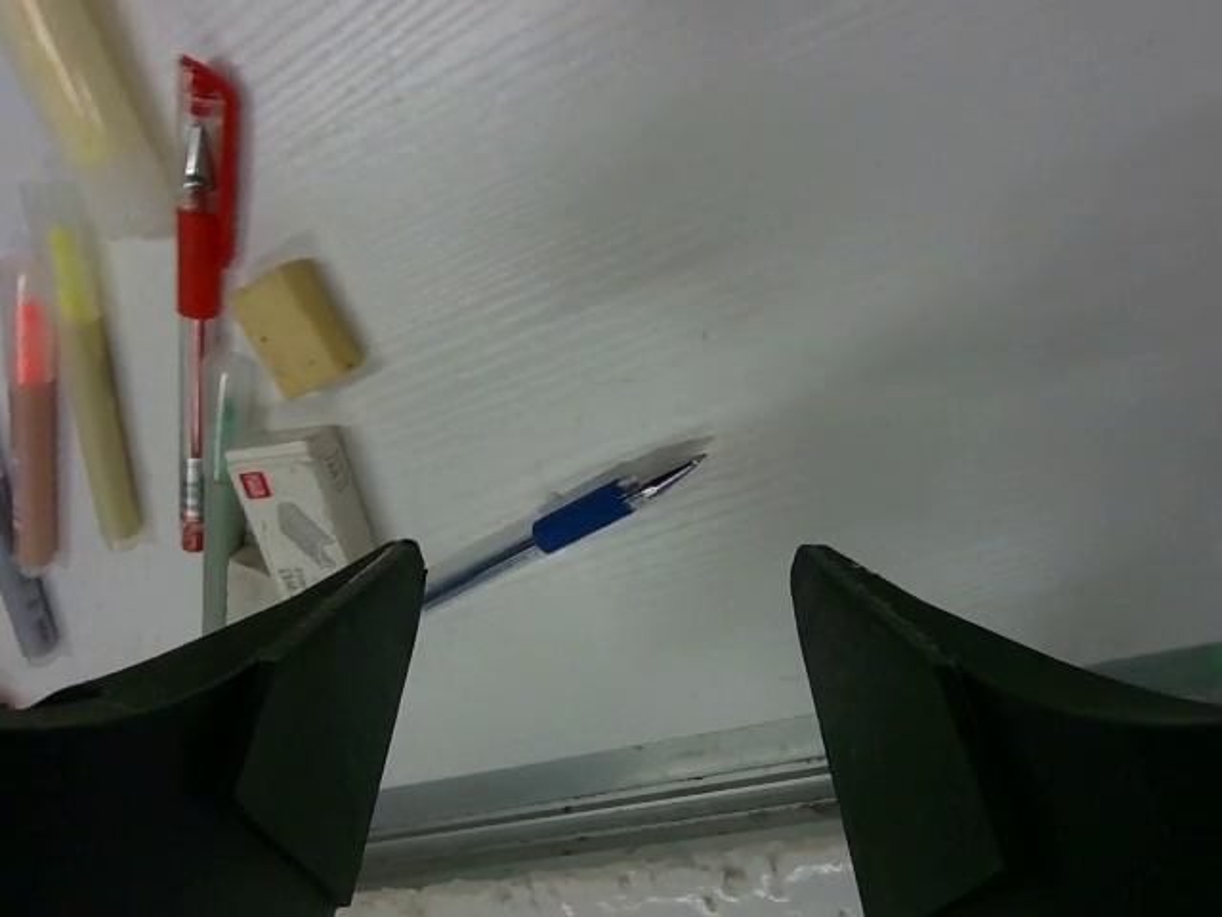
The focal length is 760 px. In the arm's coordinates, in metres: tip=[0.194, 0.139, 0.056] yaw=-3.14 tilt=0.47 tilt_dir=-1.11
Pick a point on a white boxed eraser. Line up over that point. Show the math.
White boxed eraser: at (294, 486)
Where the gripper would land: (655, 442)
Offset right in the image ≈ -0.100 m
Offset up in the image ≈ -0.015 m
Image right, in the arm's axes = (cos(yaw), sin(yaw)) = (cos(-3.14), sin(-3.14)) = (-1.000, -0.002)
Image up, in the arm's axes = (-sin(yaw), cos(yaw)) = (0.002, -1.000)
Move = offset right × image right + offset up × image up = -0.100 × (-1.000, -0.002) + (-0.015) × (0.002, -1.000) = (0.100, 0.015) m
New position = tip + move = (0.194, 0.139) + (0.100, 0.015) = (0.294, 0.154) m
Distance to move = √(0.100² + 0.015²) = 0.101 m
Already lined up (within 0.02 m)? 0.101 ≥ 0.02, so no
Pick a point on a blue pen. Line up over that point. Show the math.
Blue pen: at (558, 530)
Where the gripper would land: (655, 442)
Offset right in the image ≈ -0.025 m
Offset up in the image ≈ -0.025 m
Image right, in the arm's axes = (cos(yaw), sin(yaw)) = (cos(-3.14), sin(-3.14)) = (-1.000, -0.002)
Image up, in the arm's axes = (-sin(yaw), cos(yaw)) = (0.002, -1.000)
Move = offset right × image right + offset up × image up = -0.025 × (-1.000, -0.002) + (-0.025) × (0.002, -1.000) = (0.025, 0.025) m
New position = tip + move = (0.194, 0.139) + (0.025, 0.025) = (0.219, 0.164) m
Distance to move = √(0.025² + 0.025²) = 0.035 m
Already lined up (within 0.02 m)? 0.035 ≥ 0.02, so no
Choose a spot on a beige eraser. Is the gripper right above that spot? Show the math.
Beige eraser: at (291, 319)
Where the gripper would land: (655, 442)
Offset right in the image ≈ -0.095 m
Offset up in the image ≈ 0.032 m
Image right, in the arm's axes = (cos(yaw), sin(yaw)) = (cos(-3.14), sin(-3.14)) = (-1.000, -0.002)
Image up, in the arm's axes = (-sin(yaw), cos(yaw)) = (0.002, -1.000)
Move = offset right × image right + offset up × image up = -0.095 × (-1.000, -0.002) + 0.032 × (0.002, -1.000) = (0.095, -0.032) m
New position = tip + move = (0.194, 0.139) + (0.095, -0.032) = (0.289, 0.107) m
Distance to move = √(0.095² + (-0.032)²) = 0.100 m
Lined up (within 0.02 m)? 0.100 ≥ 0.02, so no
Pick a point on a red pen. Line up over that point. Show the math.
Red pen: at (210, 106)
Where the gripper would land: (655, 442)
Offset right in the image ≈ -0.111 m
Offset up in the image ≈ 0.084 m
Image right, in the arm's axes = (cos(yaw), sin(yaw)) = (cos(-3.14), sin(-3.14)) = (-1.000, -0.002)
Image up, in the arm's axes = (-sin(yaw), cos(yaw)) = (0.002, -1.000)
Move = offset right × image right + offset up × image up = -0.111 × (-1.000, -0.002) + 0.084 × (0.002, -1.000) = (0.111, -0.084) m
New position = tip + move = (0.194, 0.139) + (0.111, -0.084) = (0.305, 0.055) m
Distance to move = √(0.111² + (-0.084)²) = 0.139 m
Already lined up (within 0.02 m)? 0.139 ≥ 0.02, so no
